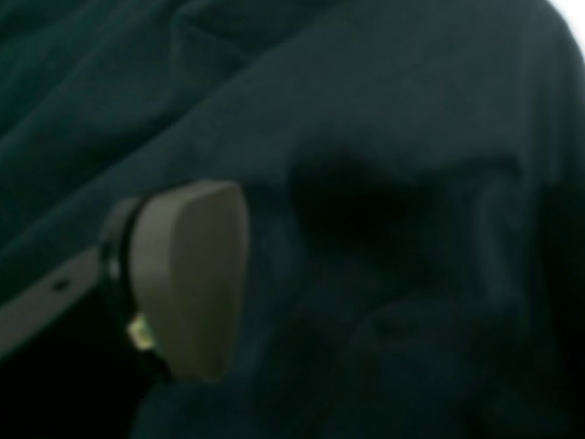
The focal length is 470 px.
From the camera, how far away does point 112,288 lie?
0.074m

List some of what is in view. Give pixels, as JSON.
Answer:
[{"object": "T-shirt", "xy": [372, 103]}]

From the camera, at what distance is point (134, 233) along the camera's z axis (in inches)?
3.02

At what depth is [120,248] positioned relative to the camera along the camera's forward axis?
0.075 meters

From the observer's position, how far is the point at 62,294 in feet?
0.242
